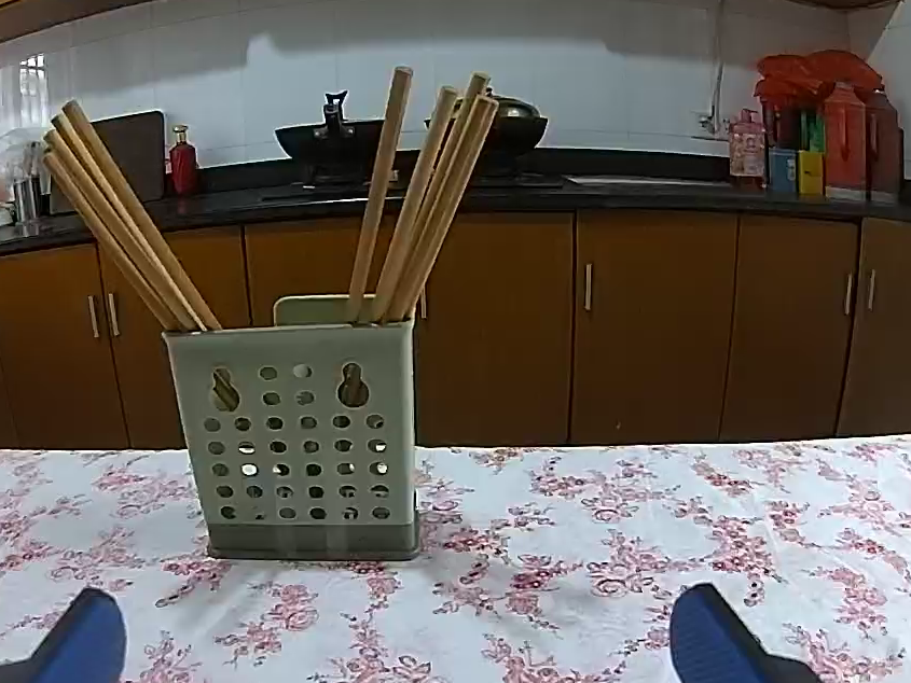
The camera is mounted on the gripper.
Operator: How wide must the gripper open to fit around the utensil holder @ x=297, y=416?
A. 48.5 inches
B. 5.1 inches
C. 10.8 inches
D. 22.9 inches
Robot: B
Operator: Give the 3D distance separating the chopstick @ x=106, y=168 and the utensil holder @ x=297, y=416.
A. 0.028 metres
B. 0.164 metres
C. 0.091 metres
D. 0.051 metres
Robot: B
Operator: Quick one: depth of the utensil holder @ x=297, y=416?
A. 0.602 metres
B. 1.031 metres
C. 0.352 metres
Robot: C
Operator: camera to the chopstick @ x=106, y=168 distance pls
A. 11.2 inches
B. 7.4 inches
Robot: A
